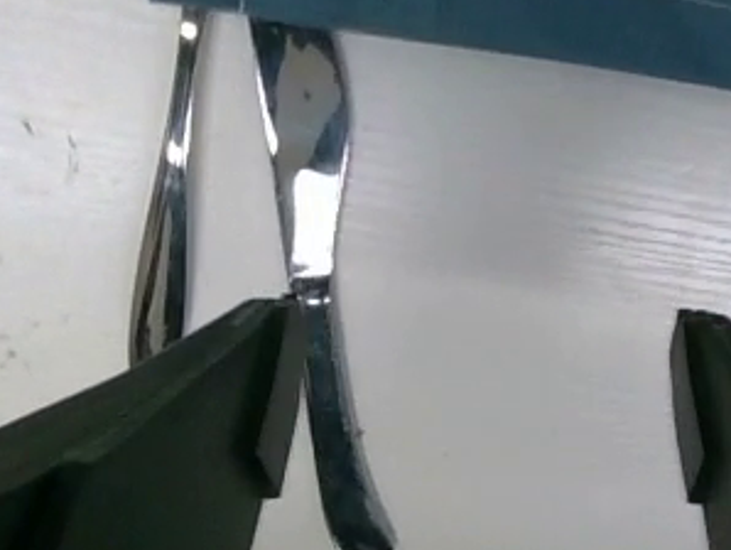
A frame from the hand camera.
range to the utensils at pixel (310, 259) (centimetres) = 28.8
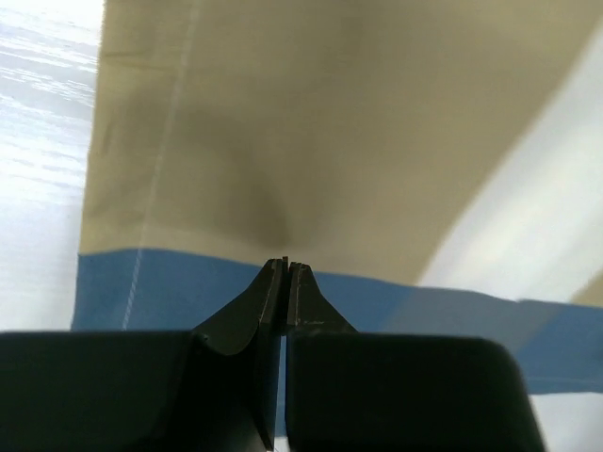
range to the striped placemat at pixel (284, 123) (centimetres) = 12.7
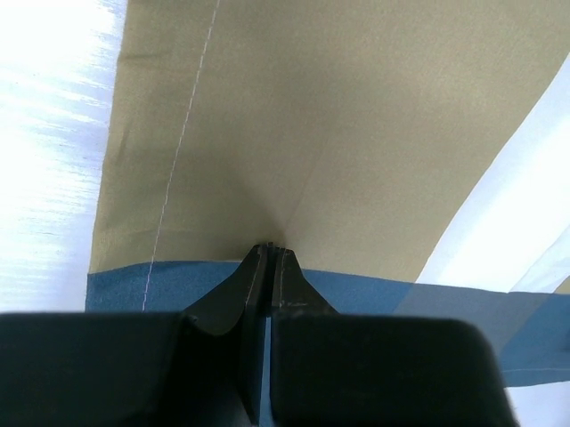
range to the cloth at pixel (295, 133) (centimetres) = 12.1
